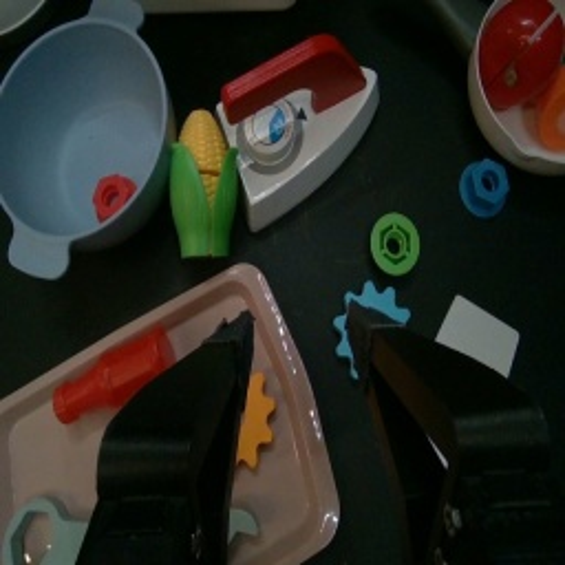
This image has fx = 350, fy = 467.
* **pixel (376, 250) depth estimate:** 23.7 centimetres.
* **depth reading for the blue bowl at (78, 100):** 25.4 centimetres.
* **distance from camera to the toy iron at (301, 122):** 23.9 centimetres.
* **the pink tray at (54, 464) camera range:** 22.5 centimetres.
